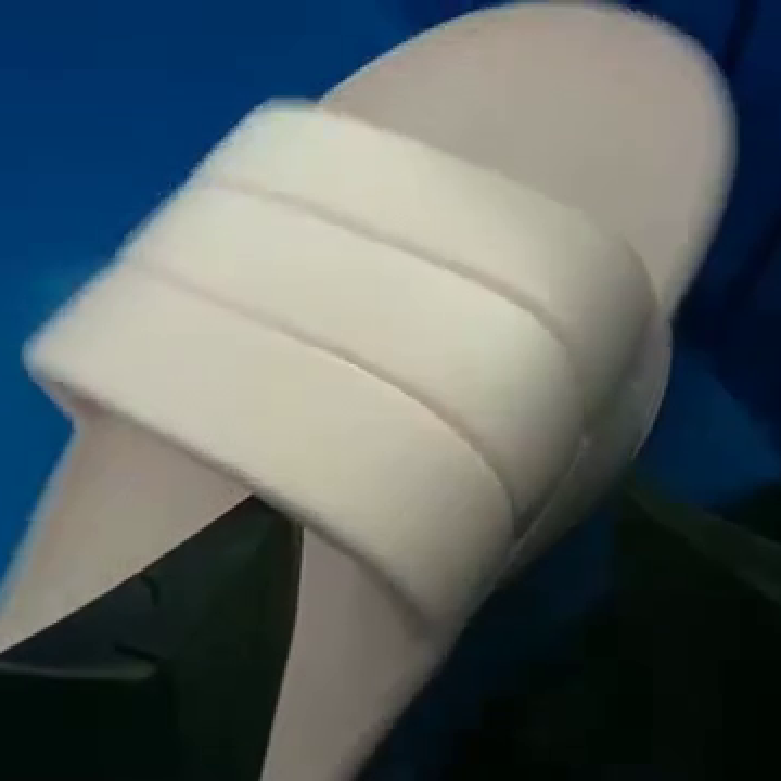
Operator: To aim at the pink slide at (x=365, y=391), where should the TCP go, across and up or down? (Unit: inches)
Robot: left 0.7 inches, then up 0.6 inches
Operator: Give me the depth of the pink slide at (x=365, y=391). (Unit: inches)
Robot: 4.4 inches
